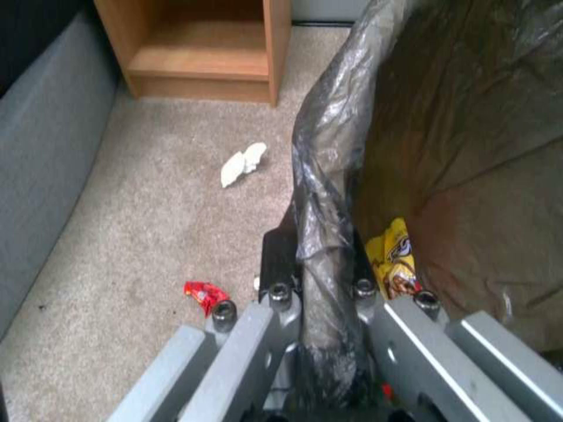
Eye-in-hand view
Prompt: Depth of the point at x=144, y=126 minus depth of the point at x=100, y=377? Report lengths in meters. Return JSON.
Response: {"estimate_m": 0.304}

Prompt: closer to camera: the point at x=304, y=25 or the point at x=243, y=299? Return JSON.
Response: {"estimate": "point at x=243, y=299"}

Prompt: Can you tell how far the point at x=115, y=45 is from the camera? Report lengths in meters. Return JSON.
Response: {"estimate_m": 0.717}

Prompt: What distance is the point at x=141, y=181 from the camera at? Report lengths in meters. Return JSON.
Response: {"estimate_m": 0.666}

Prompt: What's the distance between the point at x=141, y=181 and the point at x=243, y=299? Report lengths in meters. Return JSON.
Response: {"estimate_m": 0.342}

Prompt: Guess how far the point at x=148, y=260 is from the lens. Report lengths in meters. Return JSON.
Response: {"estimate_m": 0.565}

